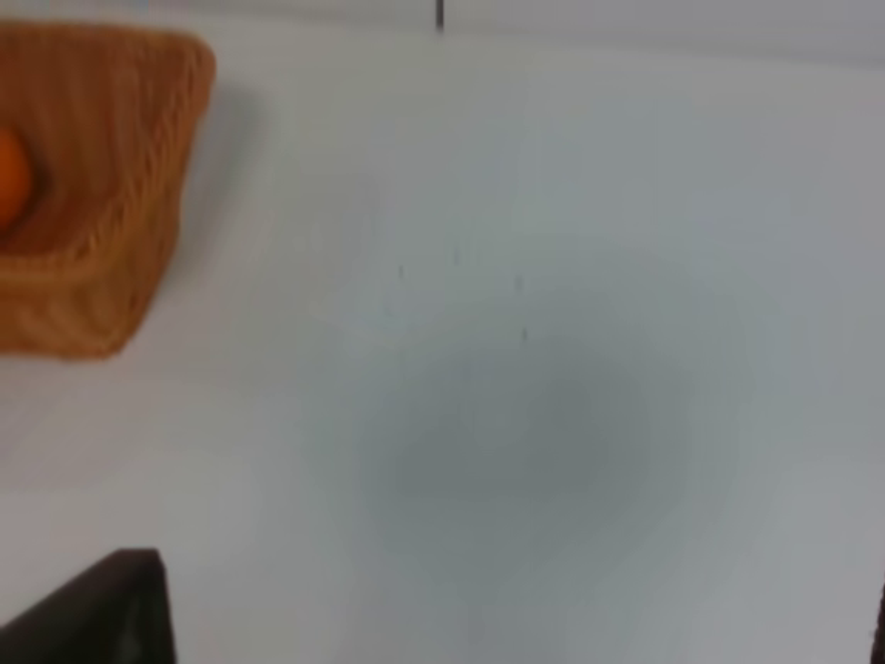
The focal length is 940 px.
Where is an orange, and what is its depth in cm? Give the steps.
Location: (11, 176)
Opposite edges: (17, 132), (17, 220)
Span in the image = 220 − 132 = 88 px
Physical span ≈ 5.1 cm
Depth = focal length × physical span / span in the image = 940 × 5.1 / 88 = 54.5 cm
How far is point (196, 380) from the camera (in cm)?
47.9
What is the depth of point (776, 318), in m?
0.515
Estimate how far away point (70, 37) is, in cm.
50.8
